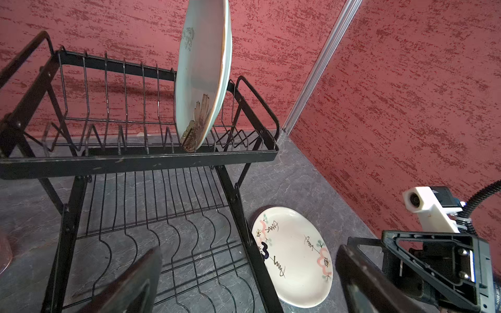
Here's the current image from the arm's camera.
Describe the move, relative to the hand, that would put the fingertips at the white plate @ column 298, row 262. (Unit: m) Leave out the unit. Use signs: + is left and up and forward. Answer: (-0.114, -0.289, 0.189)
